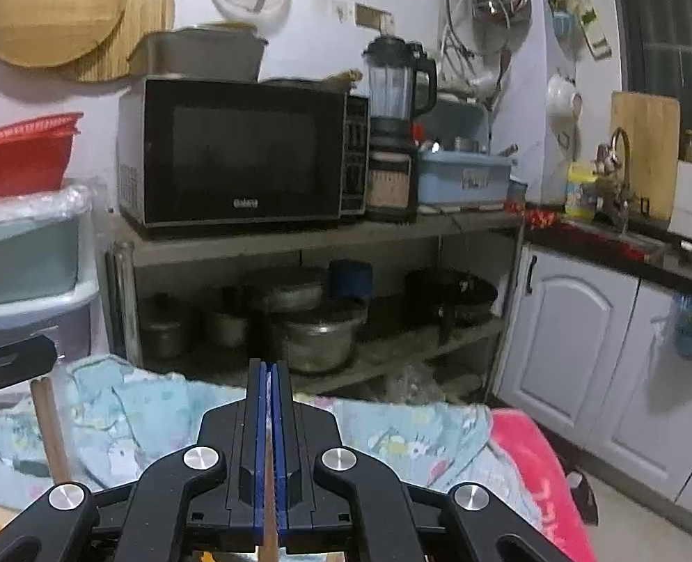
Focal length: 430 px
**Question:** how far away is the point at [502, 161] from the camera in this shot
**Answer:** 121.2 centimeters

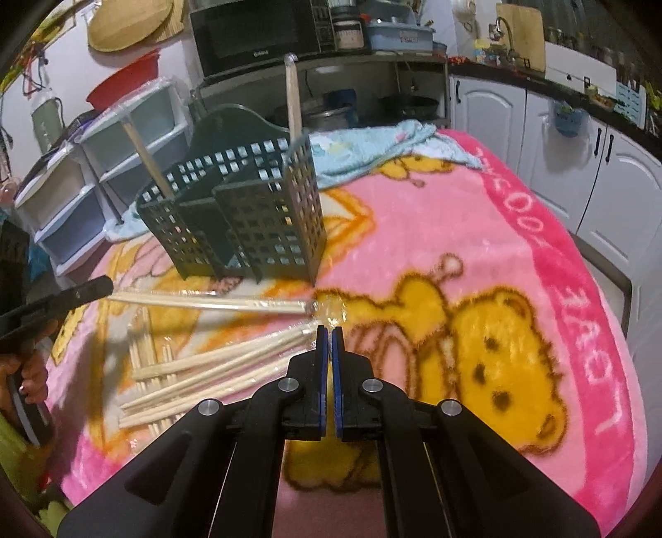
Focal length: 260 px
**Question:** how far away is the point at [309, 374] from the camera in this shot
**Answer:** 8.7 centimeters

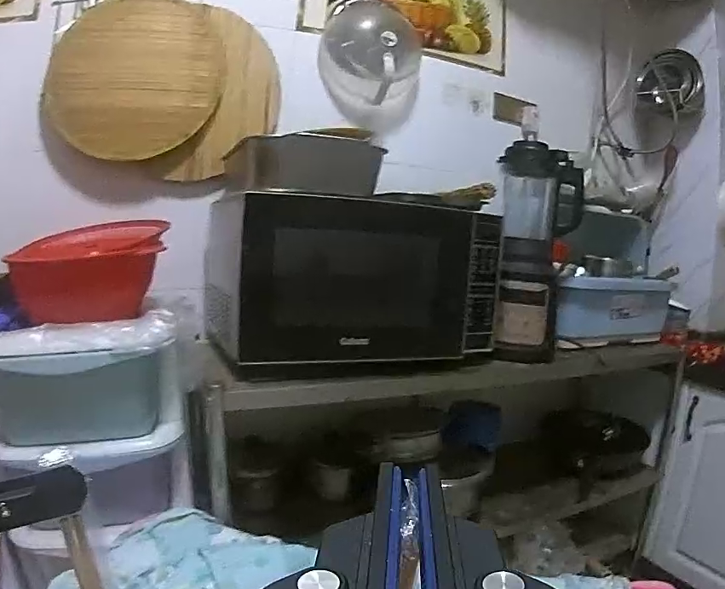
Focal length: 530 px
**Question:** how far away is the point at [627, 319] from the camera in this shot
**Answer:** 116.5 centimeters

